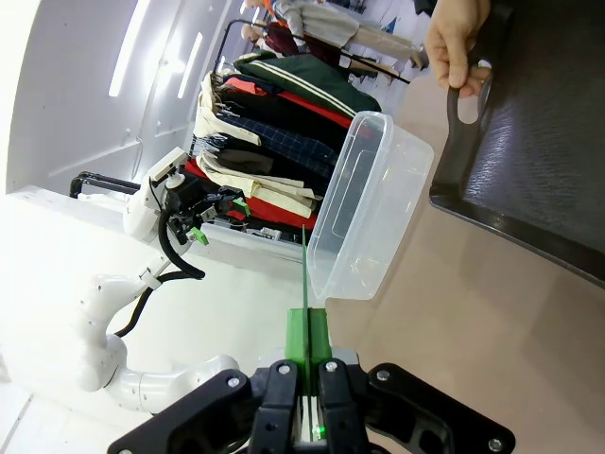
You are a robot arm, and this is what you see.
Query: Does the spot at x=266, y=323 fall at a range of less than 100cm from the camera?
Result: No.
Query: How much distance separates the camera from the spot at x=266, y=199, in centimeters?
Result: ~182.4cm.
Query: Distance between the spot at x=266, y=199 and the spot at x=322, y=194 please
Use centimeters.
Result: ~31.3cm.
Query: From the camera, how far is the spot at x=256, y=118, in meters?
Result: ~1.602m.
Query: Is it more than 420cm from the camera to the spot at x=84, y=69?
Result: No.
